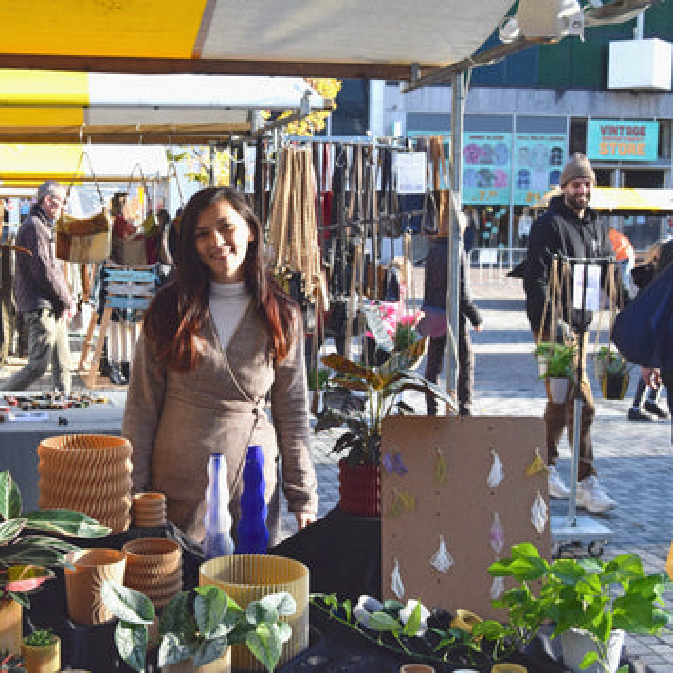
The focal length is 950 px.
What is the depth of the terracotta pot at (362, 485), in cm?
225.0
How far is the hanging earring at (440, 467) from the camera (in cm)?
206.6
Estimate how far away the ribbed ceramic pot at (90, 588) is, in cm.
172.6
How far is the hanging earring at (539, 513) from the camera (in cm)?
204.5
